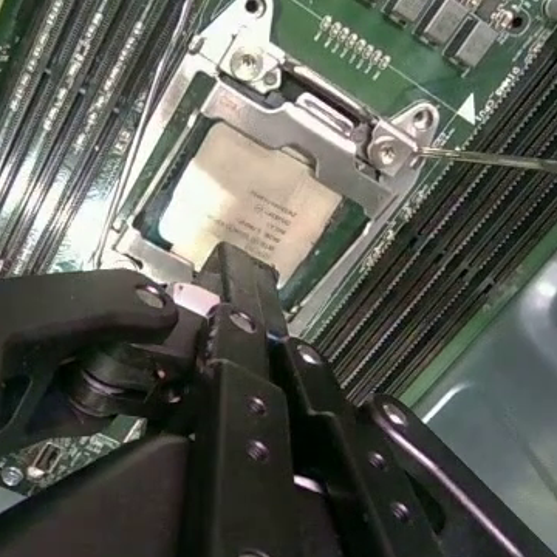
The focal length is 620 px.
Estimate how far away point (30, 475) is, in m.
0.238
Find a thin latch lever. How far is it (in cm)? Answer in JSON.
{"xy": [542, 163], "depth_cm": 13.6}
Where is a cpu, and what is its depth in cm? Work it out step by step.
Location: (235, 203)
Edges: (181, 179), (314, 245)
Size in pixels = sqrt((314 - 181)^2 + (245 - 179)^2) = 148 px
Actual size: about 4.4 cm
Distance from the camera = focal length * actual size / size in pixels = 620 * 4.4 / 148 = 18.4 cm
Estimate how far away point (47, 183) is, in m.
0.181
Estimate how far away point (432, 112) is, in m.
0.173
